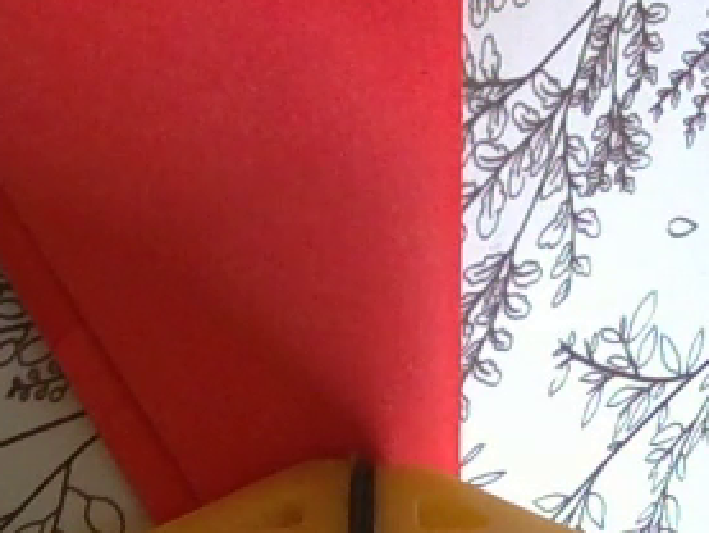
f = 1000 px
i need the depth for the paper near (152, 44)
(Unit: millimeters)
69 millimeters.
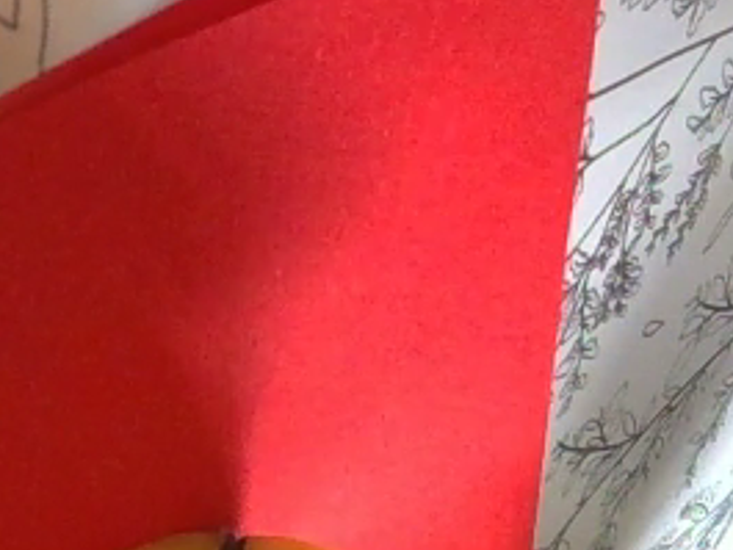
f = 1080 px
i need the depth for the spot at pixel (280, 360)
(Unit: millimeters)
87 millimeters.
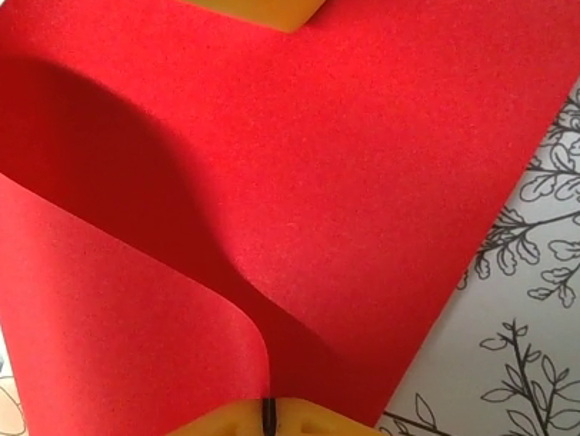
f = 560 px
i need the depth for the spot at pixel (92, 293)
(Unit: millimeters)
101 millimeters.
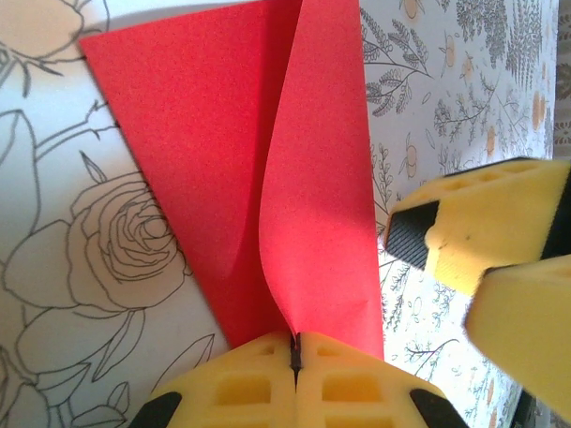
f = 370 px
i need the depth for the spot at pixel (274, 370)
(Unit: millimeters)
71 millimeters.
